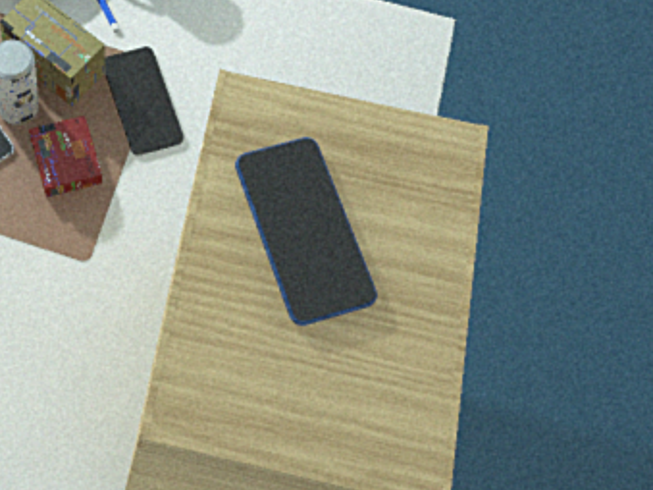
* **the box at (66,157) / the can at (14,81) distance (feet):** 0.4
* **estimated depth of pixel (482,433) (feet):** 7.1
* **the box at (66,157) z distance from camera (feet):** 4.3
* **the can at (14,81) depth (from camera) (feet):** 4.0
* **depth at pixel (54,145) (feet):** 4.3
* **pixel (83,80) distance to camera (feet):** 4.3
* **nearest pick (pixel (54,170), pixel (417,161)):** pixel (417,161)
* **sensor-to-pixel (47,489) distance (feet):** 3.9
